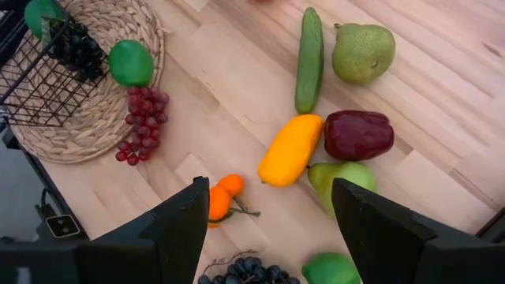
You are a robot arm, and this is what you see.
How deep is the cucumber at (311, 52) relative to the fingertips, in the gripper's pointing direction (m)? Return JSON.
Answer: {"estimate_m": 0.296}
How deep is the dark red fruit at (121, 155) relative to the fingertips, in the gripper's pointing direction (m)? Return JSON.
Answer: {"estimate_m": 0.288}
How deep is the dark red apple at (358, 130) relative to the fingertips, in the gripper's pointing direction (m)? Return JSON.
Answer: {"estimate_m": 0.202}
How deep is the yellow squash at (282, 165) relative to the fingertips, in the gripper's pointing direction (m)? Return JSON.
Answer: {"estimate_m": 0.209}
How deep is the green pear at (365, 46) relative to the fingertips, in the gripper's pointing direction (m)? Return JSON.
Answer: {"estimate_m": 0.243}
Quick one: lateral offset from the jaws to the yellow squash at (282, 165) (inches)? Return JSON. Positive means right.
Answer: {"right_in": 1.3}
